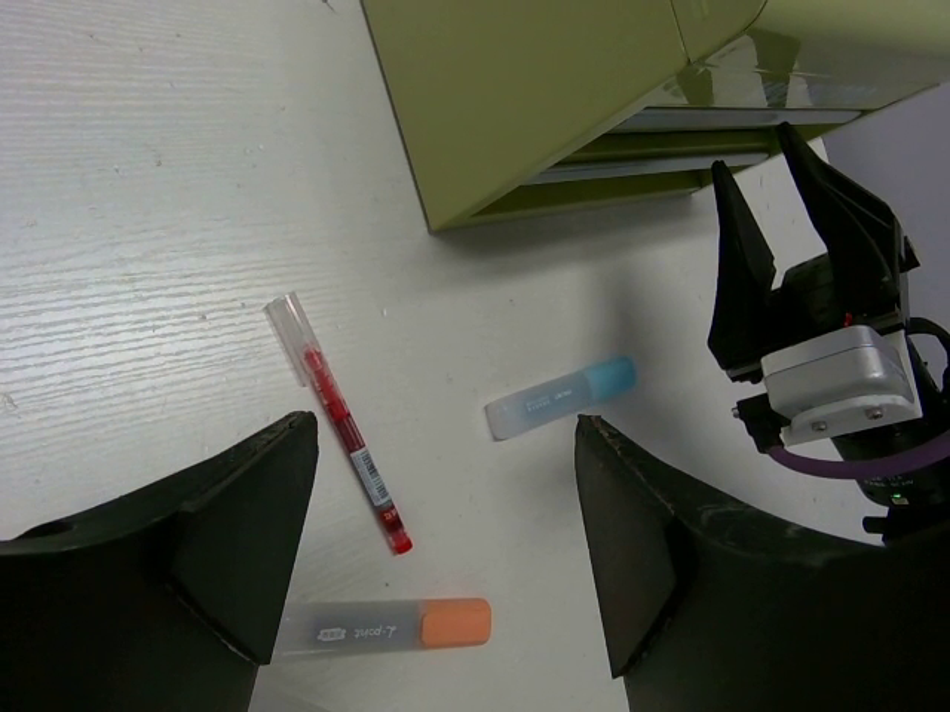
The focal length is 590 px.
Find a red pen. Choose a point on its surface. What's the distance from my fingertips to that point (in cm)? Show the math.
Where the fingertips would meet: at (442, 427), depth ~ 14.9 cm
Red pen: at (285, 312), depth ~ 28.1 cm
Ahead = object depth - fingertip depth = 28.1 - 14.9 = 13.2 cm
Right of the fingertips ~ -8.1 cm
Down from the fingertips ~ -4.1 cm
Distance = sqrt(ahead**2 + right**2 + down**2) = sqrt(13.2**2 + (-8.1)**2 + (-4.1)**2) = 16.0 cm
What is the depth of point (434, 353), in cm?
33.0
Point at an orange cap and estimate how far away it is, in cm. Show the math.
Location: (456, 622)
Opposite edges: (455, 600), (455, 645)
Span in pixels = 645 - 600 = 45 px
Real span ~ 2.2 cm
Depth = focal length * real span / span in pixels = 590 * 2.2 / 45 = 28.8 cm
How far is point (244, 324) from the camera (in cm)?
27.4
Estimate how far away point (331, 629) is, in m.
0.268
